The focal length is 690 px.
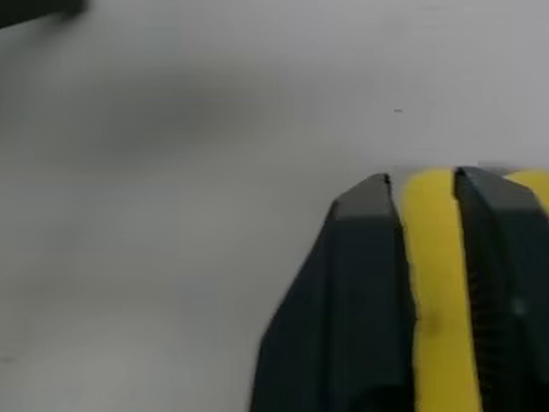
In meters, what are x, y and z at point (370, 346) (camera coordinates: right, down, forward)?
(0.009, 0.013, 0.065)

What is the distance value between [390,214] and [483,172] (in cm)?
1.8

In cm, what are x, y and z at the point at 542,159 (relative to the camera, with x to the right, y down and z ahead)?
(5.8, -1.0, 14.4)

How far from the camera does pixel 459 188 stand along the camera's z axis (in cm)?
9.1

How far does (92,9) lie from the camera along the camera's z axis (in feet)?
0.62

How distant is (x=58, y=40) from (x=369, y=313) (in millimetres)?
146

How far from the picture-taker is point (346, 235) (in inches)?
3.03

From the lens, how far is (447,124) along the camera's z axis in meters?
0.15

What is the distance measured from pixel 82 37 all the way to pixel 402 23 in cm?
8.5

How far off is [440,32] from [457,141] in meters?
0.03

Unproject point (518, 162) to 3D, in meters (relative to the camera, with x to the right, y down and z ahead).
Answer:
(0.053, -0.009, 0.145)

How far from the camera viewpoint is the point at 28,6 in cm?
16.7

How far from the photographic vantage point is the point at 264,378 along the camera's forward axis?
0.217ft

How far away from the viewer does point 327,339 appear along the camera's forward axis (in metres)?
0.07

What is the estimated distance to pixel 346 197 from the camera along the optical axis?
0.09 metres

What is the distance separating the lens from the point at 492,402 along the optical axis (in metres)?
0.07
